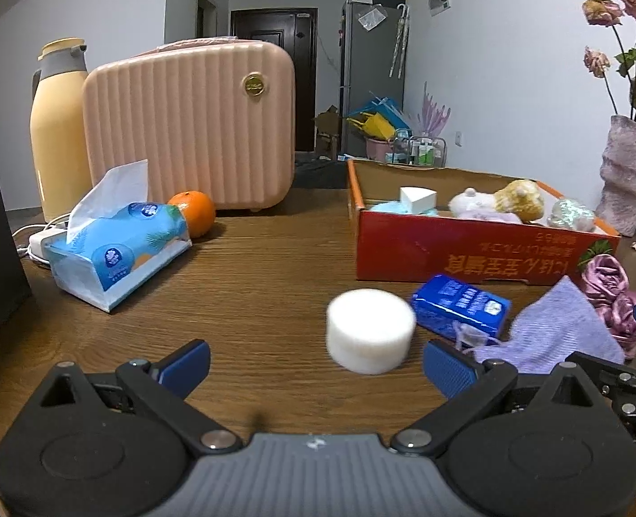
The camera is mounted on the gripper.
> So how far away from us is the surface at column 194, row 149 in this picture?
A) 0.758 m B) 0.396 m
B
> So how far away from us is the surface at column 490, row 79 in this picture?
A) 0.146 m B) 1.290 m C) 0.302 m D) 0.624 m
B
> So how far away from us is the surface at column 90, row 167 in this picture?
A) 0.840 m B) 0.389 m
B
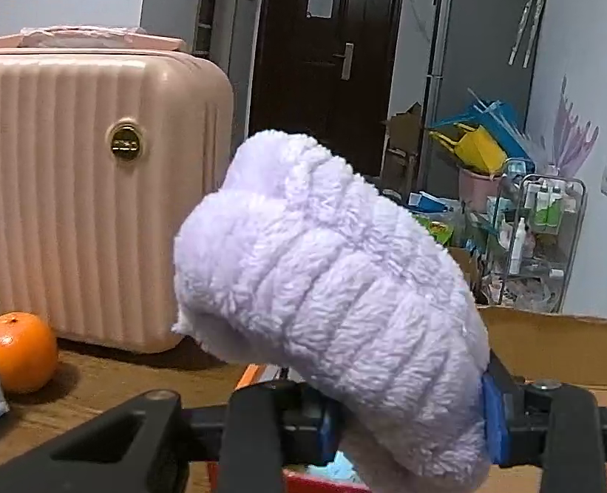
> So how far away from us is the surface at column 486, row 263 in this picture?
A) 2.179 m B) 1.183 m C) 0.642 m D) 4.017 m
A
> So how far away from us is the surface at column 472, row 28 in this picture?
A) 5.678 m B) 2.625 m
B
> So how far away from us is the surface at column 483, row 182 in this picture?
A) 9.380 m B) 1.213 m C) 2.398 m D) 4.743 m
C
